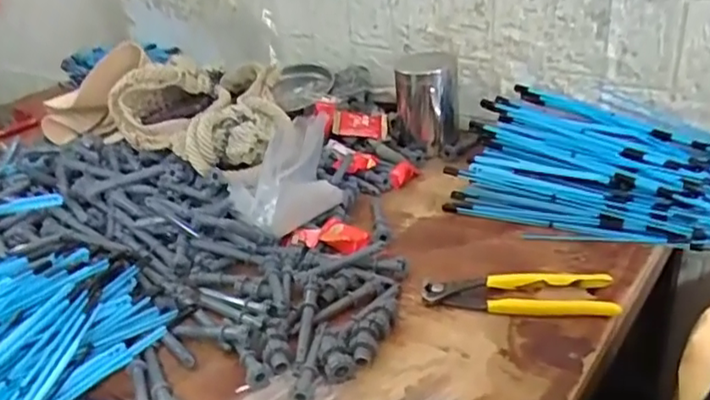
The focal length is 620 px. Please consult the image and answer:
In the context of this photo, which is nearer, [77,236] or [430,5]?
[77,236]

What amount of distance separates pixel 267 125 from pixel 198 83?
0.12m

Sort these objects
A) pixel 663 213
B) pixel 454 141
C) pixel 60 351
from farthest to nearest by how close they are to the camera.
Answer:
1. pixel 454 141
2. pixel 663 213
3. pixel 60 351

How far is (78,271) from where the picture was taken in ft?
1.91

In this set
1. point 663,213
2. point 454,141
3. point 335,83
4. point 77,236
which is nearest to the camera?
point 663,213

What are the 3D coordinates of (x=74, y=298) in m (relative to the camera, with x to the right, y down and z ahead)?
(-0.251, 0.088, 0.559)

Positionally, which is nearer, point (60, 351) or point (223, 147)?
point (60, 351)

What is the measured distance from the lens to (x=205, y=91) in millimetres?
809

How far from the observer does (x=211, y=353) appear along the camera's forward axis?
0.55 m

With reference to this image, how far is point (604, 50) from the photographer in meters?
0.71

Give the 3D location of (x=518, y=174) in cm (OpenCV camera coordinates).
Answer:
(17.9, -2.8, 68.5)

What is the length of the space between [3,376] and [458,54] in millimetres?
652

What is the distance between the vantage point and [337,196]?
2.345ft

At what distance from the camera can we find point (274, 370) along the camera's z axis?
1.667 feet

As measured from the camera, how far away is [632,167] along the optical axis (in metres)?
0.65

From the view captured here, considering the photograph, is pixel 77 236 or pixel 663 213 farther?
pixel 77 236

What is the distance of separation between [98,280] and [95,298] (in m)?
0.03

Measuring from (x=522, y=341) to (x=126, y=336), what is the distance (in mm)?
335

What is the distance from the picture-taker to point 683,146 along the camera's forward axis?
687 mm

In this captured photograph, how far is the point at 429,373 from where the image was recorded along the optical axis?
0.50 metres

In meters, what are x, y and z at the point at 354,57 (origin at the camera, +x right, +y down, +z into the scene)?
(-0.001, -0.221, 0.969)

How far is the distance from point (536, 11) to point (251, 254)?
1.463ft

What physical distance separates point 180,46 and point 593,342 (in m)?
1.02
